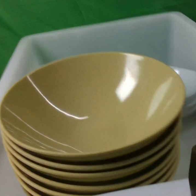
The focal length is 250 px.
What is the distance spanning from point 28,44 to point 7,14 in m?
0.10

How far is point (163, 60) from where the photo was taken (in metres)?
0.66

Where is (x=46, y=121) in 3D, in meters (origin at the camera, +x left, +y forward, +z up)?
(0.071, 0.348, -0.033)

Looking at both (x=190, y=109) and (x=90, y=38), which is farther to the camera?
(x=90, y=38)

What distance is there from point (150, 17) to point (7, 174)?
476mm

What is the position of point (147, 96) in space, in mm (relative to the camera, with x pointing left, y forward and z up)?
(-70, 350, 2)

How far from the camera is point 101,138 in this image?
0.35 m

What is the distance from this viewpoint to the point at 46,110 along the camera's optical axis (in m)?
0.36

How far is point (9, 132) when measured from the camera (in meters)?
0.27

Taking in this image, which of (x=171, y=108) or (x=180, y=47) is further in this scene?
(x=180, y=47)

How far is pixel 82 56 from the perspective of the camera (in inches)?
15.48

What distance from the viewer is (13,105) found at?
31.7cm

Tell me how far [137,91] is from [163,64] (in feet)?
0.19

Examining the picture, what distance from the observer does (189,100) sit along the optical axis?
17.36 inches

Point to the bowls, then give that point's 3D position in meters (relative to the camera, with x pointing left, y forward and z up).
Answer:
[91, 103], at (0.011, 0.385, -0.009)

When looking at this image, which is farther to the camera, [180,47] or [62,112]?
[180,47]

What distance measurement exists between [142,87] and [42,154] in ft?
0.61

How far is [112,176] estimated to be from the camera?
0.750 feet
